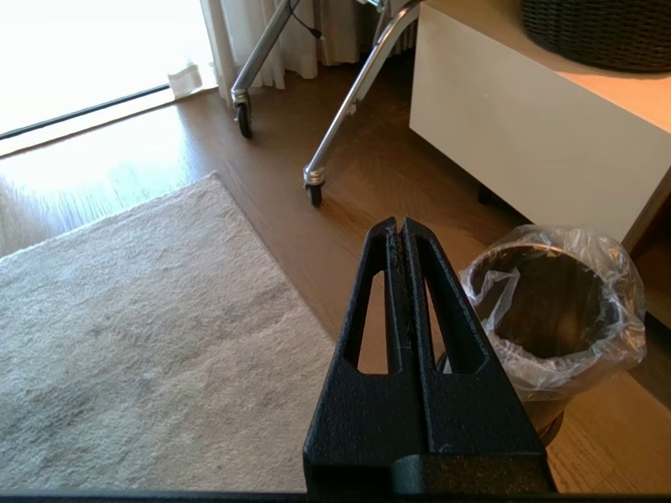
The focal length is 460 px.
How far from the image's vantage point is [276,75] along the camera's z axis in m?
1.521

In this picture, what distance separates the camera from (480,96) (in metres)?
0.905

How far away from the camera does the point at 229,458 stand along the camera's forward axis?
2.490ft

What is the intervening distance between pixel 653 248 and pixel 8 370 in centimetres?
125.8

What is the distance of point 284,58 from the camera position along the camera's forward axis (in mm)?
1560

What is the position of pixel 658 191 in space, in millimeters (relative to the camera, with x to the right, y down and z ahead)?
(490, -92, 656)

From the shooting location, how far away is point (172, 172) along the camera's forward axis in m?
1.277

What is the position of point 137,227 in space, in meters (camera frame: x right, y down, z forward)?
(-0.481, -0.057, 1.134)

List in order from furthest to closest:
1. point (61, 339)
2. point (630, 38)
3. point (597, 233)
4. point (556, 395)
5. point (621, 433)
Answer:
point (61, 339), point (621, 433), point (630, 38), point (597, 233), point (556, 395)

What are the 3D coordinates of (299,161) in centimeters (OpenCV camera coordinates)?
(-9.9, -25.0, 128.7)

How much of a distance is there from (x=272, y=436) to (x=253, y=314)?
0.847ft

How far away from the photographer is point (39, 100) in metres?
1.500

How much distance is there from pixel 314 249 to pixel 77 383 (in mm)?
537

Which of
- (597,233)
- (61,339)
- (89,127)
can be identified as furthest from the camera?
(89,127)

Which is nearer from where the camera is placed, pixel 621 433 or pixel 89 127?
pixel 621 433

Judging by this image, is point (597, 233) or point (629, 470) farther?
point (629, 470)

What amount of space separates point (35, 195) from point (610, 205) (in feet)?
4.450

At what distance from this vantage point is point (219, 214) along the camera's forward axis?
1.151 metres

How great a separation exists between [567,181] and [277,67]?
1049mm

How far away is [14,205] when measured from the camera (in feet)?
4.002

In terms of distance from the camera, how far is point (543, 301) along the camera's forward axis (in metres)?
0.675

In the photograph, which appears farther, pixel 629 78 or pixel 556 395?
pixel 629 78

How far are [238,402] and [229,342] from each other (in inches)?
5.06
